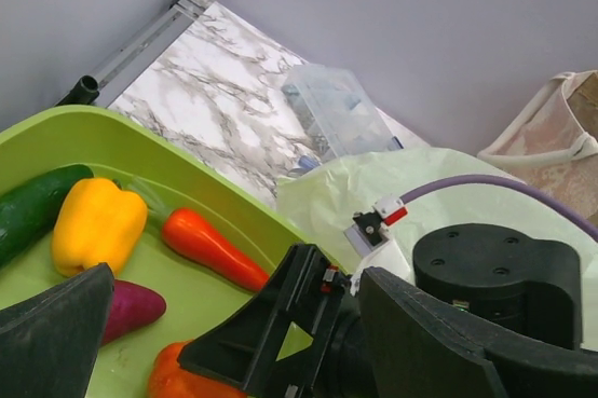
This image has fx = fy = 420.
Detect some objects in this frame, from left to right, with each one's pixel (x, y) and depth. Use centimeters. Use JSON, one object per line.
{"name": "yellow bell pepper", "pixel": [98, 221], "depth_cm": 34.6}
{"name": "purple eggplant", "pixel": [134, 306], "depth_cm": 35.1}
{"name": "red carrot", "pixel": [184, 230], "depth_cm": 41.6}
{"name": "clear plastic box", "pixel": [330, 105], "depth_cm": 65.3}
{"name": "beige fabric basket", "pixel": [552, 145], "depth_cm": 52.6}

